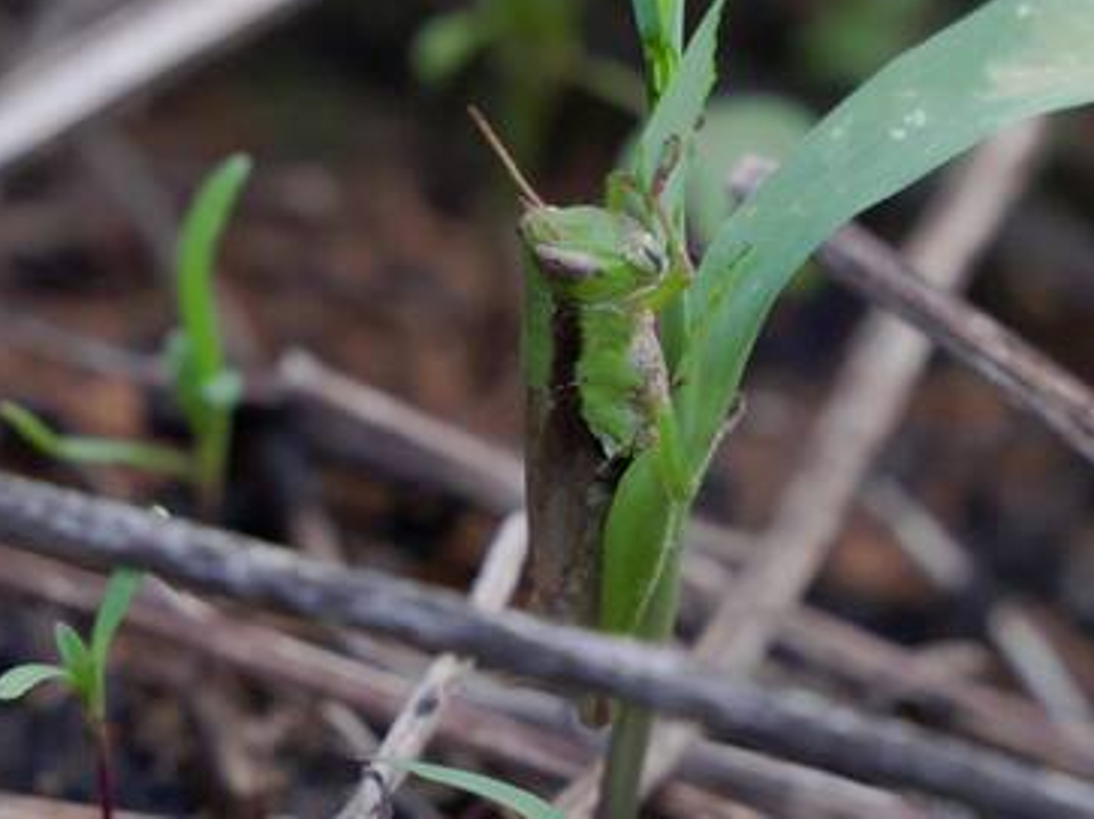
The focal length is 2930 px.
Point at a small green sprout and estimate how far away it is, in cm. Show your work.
Pixel: (182, 365)
Opposite edges: (140, 468), (248, 161)
Size in the image = sqrt((248 - 140)^2 + (468 - 161)^2) = 325 px
Real size ≈ 2.3 cm
Depth = focal length * real size / size in the image = 2930 * 2.3 / 325 = 20.7 cm
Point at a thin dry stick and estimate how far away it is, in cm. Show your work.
Pixel: (965, 585)
Opposite edges: (872, 483), (1092, 721)
Size in the image = sqrt((1092 - 872)^2 + (721 - 483)^2) = 324 px
Real size ≈ 2.5 cm
Depth = focal length * real size / size in the image = 2930 * 2.5 / 324 = 22.6 cm
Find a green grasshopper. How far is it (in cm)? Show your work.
Pixel: (589, 371)
Opposite edges: (571, 618), (613, 179)
Size in the image = sqrt((613 - 571)^2 + (618 - 179)^2) = 441 px
Real size ≈ 2.5 cm
Depth = focal length * real size / size in the image = 2930 * 2.5 / 441 = 16.6 cm
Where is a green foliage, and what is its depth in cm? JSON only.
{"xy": [893, 155], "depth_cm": 16.8}
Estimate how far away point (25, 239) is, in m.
0.26
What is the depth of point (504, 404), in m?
0.25
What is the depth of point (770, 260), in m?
0.17
